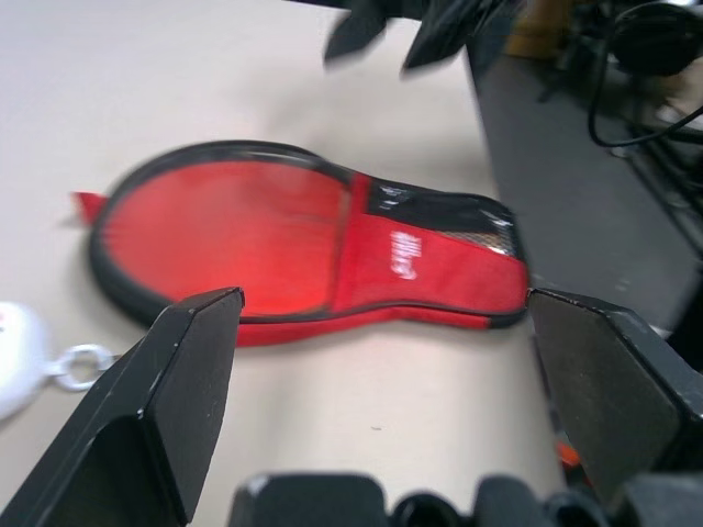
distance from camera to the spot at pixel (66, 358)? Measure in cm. 20.8 cm
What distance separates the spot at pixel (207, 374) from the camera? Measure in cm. 7.8 cm
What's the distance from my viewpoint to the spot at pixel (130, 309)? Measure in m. 0.228 m
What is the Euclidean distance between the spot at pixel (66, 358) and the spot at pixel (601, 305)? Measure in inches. 9.0 in
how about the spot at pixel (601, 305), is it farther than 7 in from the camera No
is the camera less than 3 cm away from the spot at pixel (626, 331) No
